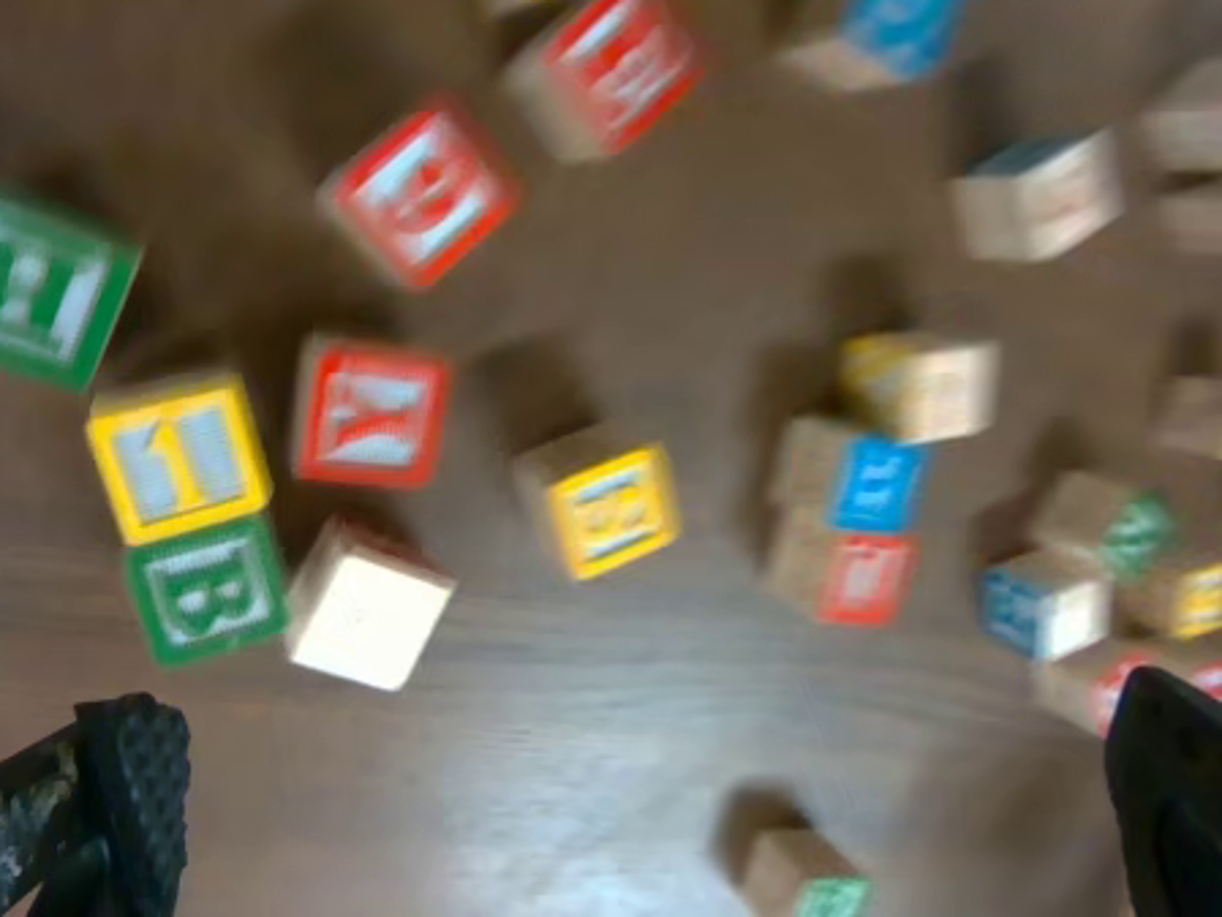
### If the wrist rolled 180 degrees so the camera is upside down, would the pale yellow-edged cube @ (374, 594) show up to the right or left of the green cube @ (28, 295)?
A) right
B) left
B

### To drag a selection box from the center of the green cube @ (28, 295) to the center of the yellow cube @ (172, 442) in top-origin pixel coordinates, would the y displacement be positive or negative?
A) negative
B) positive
B

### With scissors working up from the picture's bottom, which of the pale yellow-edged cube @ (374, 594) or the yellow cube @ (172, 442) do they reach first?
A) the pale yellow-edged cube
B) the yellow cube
A

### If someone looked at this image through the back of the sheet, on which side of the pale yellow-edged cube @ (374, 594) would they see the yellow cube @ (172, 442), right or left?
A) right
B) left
A

